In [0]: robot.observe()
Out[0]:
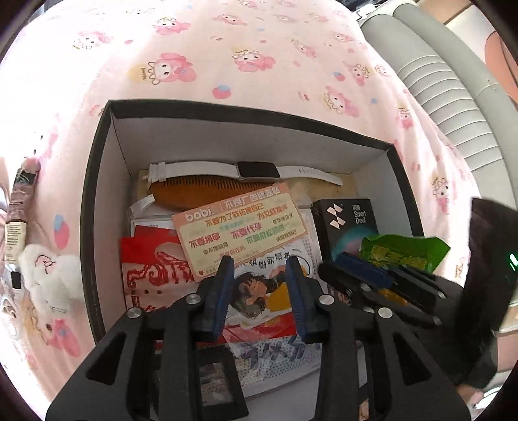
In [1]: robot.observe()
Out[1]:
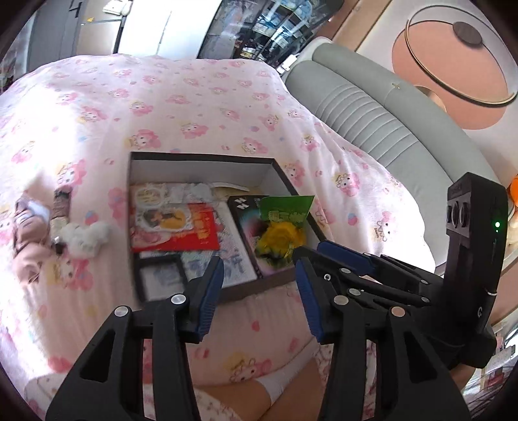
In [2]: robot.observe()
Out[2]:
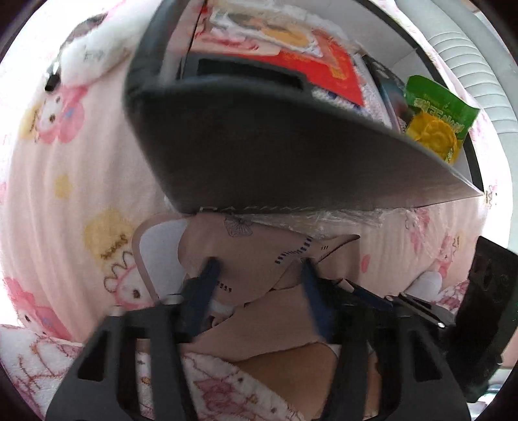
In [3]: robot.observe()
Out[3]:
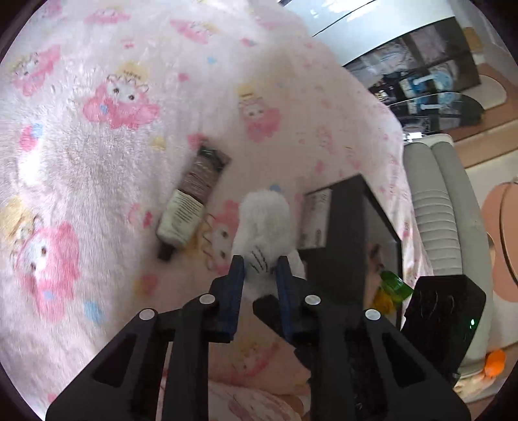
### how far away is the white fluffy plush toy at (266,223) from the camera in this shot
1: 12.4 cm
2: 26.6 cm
1

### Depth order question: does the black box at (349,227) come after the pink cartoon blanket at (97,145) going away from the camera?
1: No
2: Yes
2

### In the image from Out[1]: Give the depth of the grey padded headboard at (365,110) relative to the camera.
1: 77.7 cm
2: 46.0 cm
1

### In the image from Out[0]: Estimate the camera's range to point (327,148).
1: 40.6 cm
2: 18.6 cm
2

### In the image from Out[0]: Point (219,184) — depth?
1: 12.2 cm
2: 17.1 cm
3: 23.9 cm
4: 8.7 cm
2

